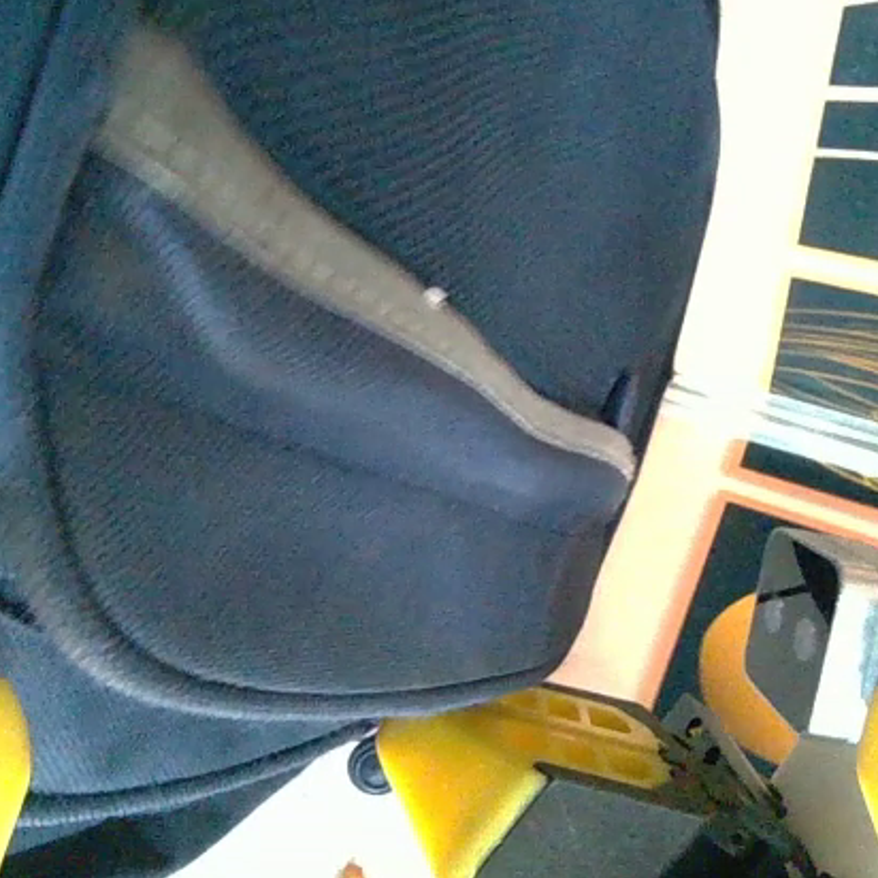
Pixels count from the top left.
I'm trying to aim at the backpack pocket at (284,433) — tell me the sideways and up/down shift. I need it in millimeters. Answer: 23 left / 14 up
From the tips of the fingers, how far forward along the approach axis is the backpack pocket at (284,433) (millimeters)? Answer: 42
